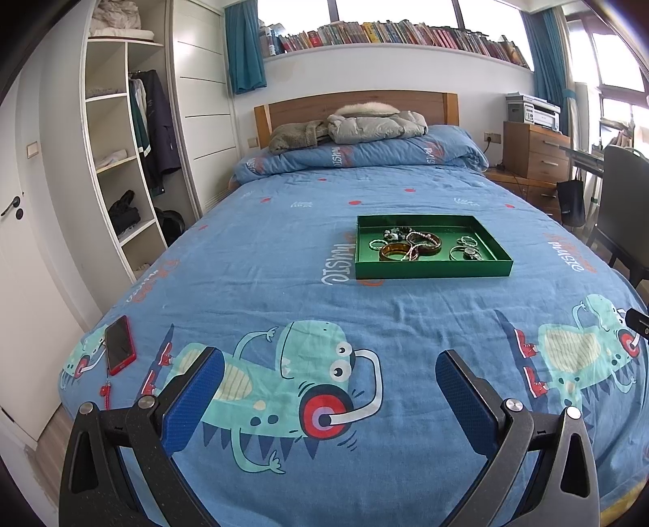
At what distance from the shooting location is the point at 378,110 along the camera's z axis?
1.293m

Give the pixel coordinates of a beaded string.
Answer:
(420,239)

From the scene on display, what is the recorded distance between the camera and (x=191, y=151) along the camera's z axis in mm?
1235

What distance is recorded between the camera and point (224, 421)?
247 mm

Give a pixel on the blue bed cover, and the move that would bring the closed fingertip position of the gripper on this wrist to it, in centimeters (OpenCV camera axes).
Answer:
(284, 251), offset (-10.2, -9.0, 42.4)

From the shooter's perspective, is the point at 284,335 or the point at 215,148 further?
the point at 215,148

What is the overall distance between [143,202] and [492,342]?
1522 mm

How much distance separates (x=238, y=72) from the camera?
1.345m

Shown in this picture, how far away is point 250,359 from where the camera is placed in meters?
0.321

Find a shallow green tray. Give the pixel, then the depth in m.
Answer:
(432,269), 0.400 m

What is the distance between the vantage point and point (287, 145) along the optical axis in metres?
1.311

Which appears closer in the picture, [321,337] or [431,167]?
[321,337]

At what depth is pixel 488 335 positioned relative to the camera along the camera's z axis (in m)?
0.289

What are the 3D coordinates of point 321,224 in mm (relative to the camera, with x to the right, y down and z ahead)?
(-23, -138, 658)

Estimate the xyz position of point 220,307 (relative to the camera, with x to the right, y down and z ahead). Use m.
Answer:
(-0.198, 0.056, 0.419)

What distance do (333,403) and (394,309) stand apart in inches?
6.57

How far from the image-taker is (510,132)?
1360 millimetres

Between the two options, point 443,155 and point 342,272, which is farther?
point 443,155

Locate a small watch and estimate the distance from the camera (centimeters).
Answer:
(471, 253), 44.1 centimeters

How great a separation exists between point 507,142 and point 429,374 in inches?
84.83

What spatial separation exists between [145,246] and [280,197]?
935 mm
